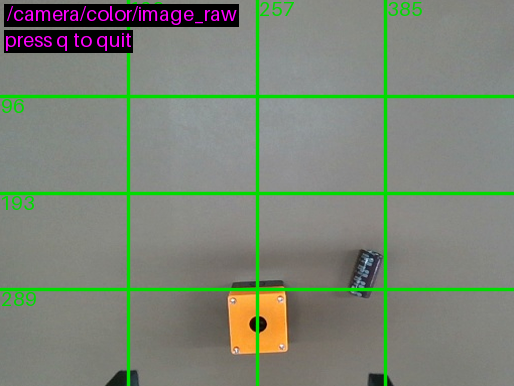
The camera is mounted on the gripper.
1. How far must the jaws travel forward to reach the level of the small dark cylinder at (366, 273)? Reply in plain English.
Along where the gripper points, the separation between its tips and the small dark cylinder at (366, 273) is 14.1 inches.
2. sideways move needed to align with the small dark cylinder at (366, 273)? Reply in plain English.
The arm's lateral step to align the jaws with the small dark cylinder at (366, 273) is 5.0 inches to the right.
